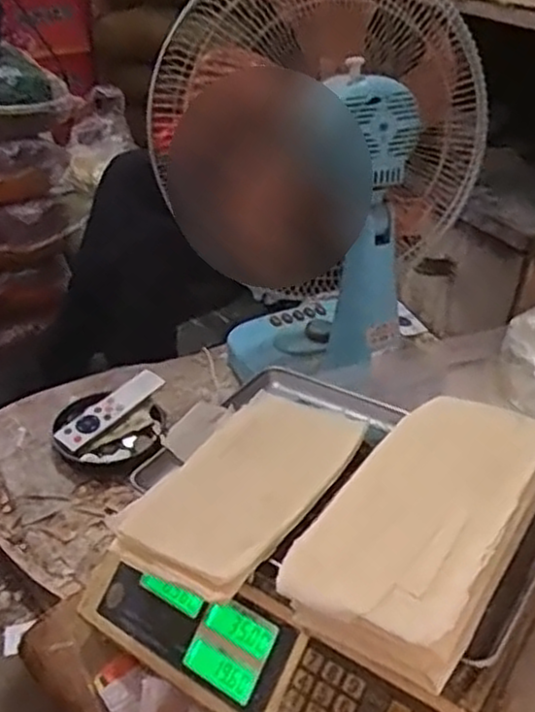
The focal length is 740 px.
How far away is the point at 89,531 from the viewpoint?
30.59 inches

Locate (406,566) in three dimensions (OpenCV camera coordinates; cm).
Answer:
(9.6, 14.6, 52.5)

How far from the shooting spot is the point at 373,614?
1.592 feet

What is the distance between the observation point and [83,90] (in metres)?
2.198

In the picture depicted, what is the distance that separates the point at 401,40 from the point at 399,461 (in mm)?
540

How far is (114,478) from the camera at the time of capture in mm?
839

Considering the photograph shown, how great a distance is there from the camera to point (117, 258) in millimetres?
1291

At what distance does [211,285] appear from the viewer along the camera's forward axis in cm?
164.8

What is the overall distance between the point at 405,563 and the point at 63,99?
51.23 inches

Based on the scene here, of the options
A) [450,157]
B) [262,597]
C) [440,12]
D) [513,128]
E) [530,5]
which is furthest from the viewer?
[513,128]

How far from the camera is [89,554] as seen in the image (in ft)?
2.466

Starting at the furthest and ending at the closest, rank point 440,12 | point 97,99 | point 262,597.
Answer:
point 97,99
point 440,12
point 262,597

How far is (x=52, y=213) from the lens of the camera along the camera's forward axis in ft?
5.319

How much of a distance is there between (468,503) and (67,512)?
1.463ft

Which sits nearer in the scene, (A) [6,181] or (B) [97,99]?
(A) [6,181]

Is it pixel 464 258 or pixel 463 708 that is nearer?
pixel 463 708

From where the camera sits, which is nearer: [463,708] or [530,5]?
[463,708]

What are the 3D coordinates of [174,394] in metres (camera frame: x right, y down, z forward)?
(-0.119, 0.049, 0.942)

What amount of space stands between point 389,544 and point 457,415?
0.160m

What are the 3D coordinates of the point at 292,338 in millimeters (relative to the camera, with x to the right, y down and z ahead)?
(34, -24, 1004)

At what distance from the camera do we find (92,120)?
6.701 feet

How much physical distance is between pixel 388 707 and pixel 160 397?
1.632 feet

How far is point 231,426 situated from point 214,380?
0.289 metres
